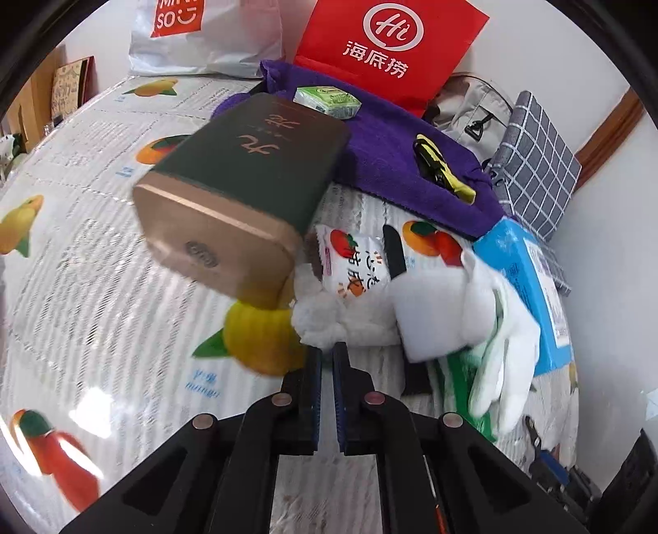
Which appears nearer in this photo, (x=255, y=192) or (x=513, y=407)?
(x=255, y=192)

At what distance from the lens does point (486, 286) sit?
0.392 ft

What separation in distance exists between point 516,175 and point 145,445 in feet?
1.734

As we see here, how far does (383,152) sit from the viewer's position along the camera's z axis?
0.264 m

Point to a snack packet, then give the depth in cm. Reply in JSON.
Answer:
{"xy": [354, 263], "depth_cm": 16.5}

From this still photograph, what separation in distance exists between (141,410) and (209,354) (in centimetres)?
4.9

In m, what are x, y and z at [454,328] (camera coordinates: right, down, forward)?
(0.066, 0.022, 0.116)

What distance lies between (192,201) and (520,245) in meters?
0.259

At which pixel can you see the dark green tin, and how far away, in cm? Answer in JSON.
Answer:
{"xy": [243, 177], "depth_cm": 9.2}

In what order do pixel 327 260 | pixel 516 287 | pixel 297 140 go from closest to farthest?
1. pixel 297 140
2. pixel 327 260
3. pixel 516 287

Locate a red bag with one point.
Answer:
(383, 49)

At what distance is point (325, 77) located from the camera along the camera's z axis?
26.7 cm

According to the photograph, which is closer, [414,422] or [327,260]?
[414,422]

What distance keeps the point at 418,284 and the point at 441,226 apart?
0.477ft

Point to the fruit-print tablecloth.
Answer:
(95, 296)

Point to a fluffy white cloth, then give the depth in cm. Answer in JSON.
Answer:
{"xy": [319, 325], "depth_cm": 12.2}

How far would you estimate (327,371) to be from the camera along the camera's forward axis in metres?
0.133

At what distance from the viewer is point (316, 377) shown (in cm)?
8.9

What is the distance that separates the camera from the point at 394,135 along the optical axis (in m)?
0.303

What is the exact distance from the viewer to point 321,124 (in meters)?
0.134

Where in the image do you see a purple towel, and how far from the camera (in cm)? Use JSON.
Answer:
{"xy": [395, 156], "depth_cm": 27.0}

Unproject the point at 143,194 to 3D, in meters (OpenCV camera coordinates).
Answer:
(-0.073, -0.037, 0.078)

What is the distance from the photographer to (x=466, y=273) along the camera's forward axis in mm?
127
